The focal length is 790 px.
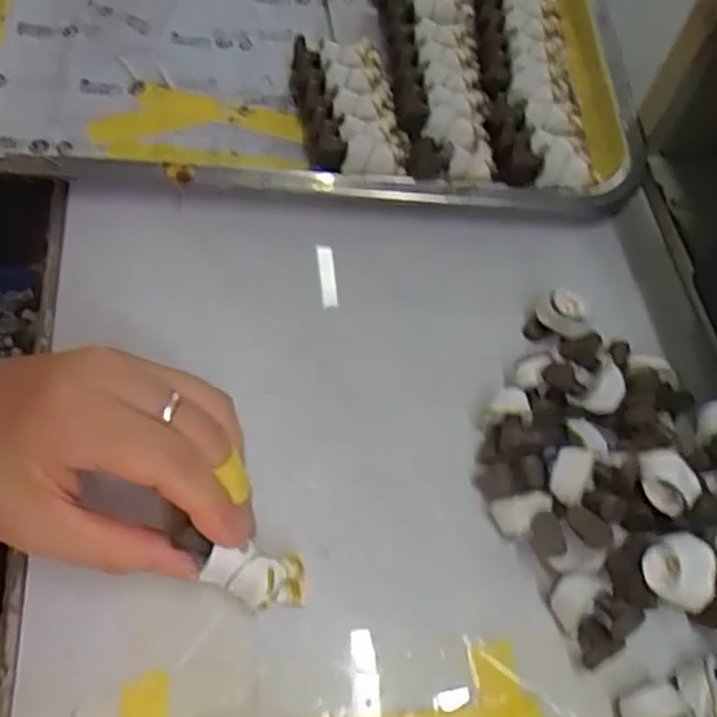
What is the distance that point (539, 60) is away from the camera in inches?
16.40

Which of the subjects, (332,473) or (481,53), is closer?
(332,473)

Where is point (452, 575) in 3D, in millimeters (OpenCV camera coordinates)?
(35, 80, 303)

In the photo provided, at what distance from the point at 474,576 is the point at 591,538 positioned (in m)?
0.04

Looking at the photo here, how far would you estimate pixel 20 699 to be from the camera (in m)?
0.26

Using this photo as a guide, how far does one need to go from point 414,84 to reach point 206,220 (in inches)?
4.82

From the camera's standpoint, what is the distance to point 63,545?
25.7cm

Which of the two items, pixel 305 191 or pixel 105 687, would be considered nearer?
pixel 105 687

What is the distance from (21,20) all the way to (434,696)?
0.40 metres

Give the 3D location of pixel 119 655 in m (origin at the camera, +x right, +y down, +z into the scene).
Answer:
(-0.082, 0.101, 0.273)

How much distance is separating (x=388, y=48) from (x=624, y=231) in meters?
0.16

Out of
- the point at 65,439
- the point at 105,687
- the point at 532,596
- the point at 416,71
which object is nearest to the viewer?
the point at 65,439

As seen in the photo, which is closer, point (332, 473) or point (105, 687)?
point (105, 687)

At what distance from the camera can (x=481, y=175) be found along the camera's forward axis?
1.219 ft

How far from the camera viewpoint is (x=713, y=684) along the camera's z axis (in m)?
0.28

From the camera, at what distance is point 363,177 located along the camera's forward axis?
0.36m

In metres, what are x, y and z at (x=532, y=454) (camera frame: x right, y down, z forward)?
(0.065, 0.036, 0.305)

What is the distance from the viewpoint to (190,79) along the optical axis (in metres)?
0.41

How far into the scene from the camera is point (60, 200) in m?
0.36

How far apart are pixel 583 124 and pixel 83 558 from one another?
12.74 inches

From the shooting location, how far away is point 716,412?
0.30 metres

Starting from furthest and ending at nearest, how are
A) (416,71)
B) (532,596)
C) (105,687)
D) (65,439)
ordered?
(416,71), (532,596), (105,687), (65,439)

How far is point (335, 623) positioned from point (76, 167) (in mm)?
227
